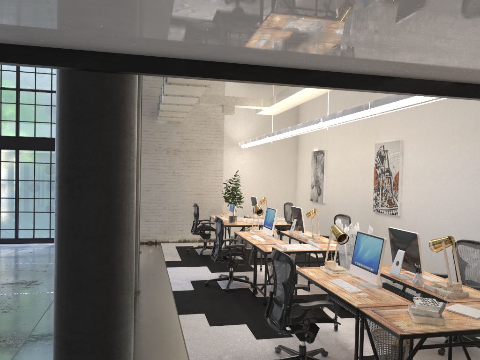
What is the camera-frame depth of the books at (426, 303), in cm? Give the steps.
Edge pixels: (413, 300), (443, 303)
True size across the view ~ 22.1 cm
Size in the image = sqrt((443 - 413)**2 + (303 - 300)**2) = 30 px
Focal length ~ 420 px
Depth = focal length * true size / size in the image = 420 * 22.1 / 30 = 309.4 cm
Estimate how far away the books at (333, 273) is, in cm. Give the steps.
Edge pixels: (320, 266), (351, 275)
True size across the view ~ 33.7 cm
Size in the image = sqrt((351 - 320)**2 + (275 - 266)**2) = 32 px
Depth = focal length * true size / size in the image = 420 * 33.7 / 32 = 442.3 cm
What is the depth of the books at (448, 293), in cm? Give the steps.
Edge pixels: (427, 284), (466, 297)
True size across the view ~ 36.9 cm
Size in the image = sqrt((466 - 427)**2 + (297 - 284)**2) = 41 px
Depth = focal length * true size / size in the image = 420 * 36.9 / 41 = 378.0 cm
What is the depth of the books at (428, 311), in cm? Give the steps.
Edge pixels: (408, 305), (443, 310)
True size across the view ~ 25.7 cm
Size in the image = sqrt((443 - 408)**2 + (310 - 305)**2) = 35 px
Depth = focal length * true size / size in the image = 420 * 25.7 / 35 = 308.4 cm
